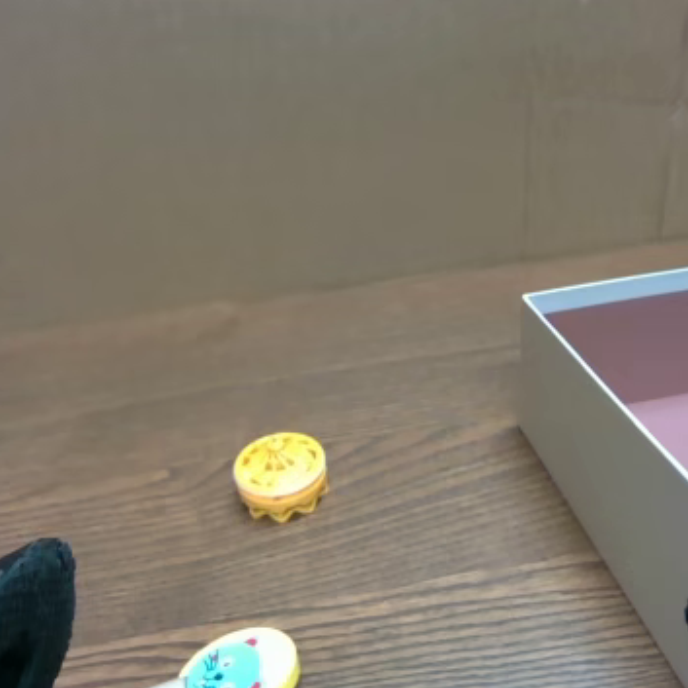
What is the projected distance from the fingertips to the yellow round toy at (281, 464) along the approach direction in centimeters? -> 21.4 cm.
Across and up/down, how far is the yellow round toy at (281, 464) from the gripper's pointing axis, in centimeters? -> Move the gripper 5.7 cm to the left and 13.8 cm down.
